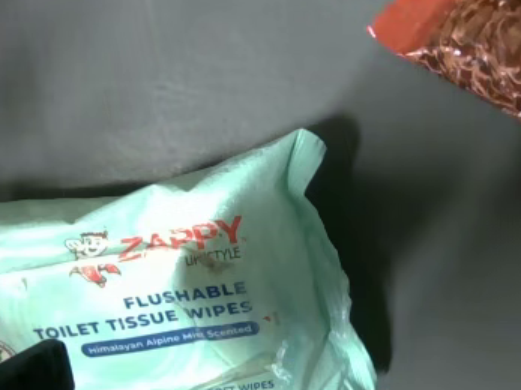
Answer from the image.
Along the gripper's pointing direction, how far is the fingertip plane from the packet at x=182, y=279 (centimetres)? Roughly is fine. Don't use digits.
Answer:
Three centimetres
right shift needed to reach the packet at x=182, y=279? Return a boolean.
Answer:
False
